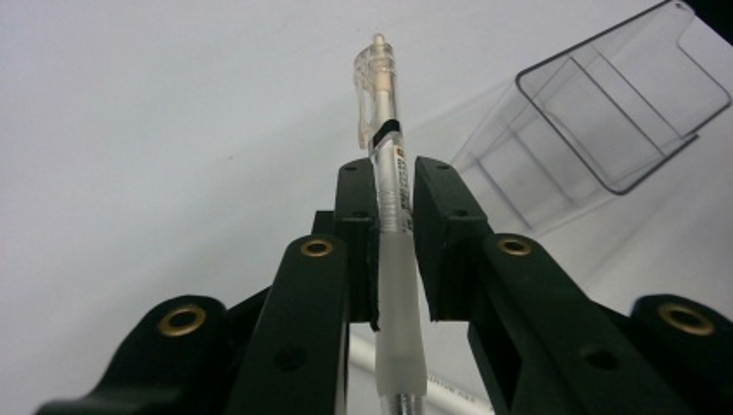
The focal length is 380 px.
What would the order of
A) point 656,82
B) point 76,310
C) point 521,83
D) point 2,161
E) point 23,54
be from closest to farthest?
point 521,83 < point 76,310 < point 2,161 < point 23,54 < point 656,82

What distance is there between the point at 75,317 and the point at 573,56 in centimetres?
26.4

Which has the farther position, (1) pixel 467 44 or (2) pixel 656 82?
(2) pixel 656 82

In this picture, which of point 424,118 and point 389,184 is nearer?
point 389,184

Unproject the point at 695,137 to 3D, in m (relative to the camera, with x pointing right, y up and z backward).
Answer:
(0.258, 0.055, -0.292)

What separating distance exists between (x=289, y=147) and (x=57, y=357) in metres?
0.156

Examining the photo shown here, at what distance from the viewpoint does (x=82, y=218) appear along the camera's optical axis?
19.7 cm

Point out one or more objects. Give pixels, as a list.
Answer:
- clear pen (386, 185)

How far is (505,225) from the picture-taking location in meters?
0.240

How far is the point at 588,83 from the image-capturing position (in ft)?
0.999

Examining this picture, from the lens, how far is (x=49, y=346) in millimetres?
173

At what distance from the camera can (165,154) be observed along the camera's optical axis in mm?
219

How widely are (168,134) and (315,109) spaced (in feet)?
0.298

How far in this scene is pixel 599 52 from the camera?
0.195 m

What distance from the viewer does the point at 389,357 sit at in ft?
0.341

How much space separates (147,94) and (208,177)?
0.070 meters

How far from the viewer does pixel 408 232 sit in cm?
10.2

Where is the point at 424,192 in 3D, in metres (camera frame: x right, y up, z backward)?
(0.015, 0.004, -0.098)
